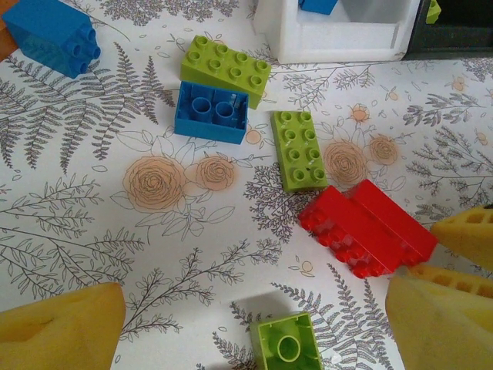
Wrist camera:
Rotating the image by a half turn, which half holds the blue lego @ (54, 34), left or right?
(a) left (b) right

(b)

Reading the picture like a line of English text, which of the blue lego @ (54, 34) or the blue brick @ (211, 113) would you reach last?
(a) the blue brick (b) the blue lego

(a)

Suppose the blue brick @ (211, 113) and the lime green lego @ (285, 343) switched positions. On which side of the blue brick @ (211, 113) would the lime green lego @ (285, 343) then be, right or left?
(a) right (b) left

(b)

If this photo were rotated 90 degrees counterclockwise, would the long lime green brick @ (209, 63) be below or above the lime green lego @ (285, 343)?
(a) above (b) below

(b)

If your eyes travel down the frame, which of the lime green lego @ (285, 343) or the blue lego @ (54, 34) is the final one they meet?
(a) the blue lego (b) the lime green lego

(b)

